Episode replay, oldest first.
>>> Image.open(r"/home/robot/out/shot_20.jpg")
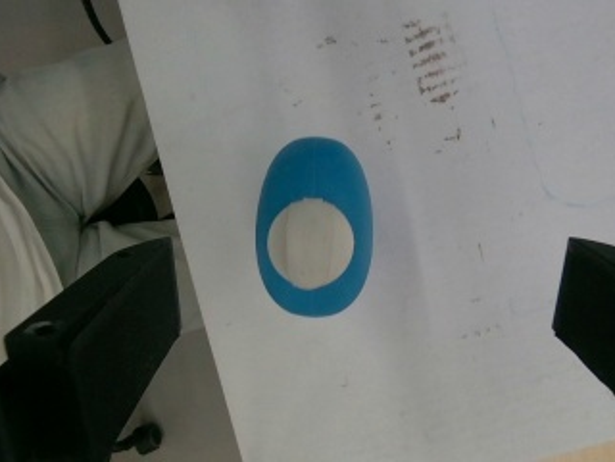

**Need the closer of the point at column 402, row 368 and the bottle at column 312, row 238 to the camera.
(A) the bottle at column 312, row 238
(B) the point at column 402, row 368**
(A) the bottle at column 312, row 238

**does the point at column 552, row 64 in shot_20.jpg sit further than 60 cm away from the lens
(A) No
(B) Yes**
(A) No

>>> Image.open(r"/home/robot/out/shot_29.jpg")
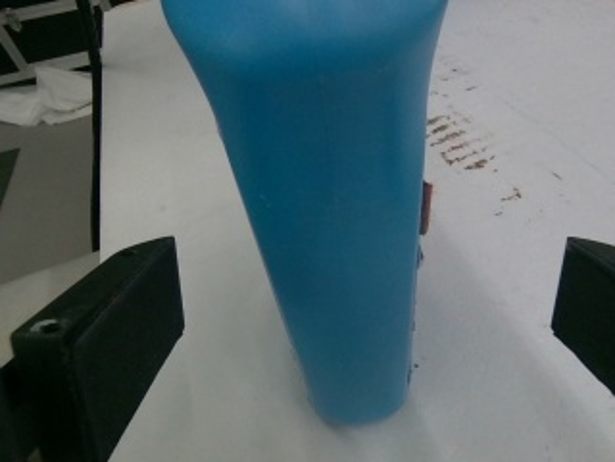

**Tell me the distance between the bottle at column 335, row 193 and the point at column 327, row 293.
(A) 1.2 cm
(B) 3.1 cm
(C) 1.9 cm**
(B) 3.1 cm

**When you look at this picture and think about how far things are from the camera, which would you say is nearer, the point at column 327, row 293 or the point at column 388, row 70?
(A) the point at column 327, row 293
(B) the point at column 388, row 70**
(B) the point at column 388, row 70

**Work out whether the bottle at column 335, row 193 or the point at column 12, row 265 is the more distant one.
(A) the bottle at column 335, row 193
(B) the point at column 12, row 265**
(B) the point at column 12, row 265

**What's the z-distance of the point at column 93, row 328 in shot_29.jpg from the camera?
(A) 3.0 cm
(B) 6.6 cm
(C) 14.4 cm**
(B) 6.6 cm

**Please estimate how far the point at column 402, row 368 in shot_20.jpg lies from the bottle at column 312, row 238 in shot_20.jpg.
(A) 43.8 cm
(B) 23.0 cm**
(B) 23.0 cm

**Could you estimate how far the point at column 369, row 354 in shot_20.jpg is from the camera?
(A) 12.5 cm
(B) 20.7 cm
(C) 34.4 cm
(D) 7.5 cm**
(C) 34.4 cm

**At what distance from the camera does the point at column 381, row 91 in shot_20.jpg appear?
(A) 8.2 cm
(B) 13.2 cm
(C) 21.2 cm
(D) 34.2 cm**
(D) 34.2 cm

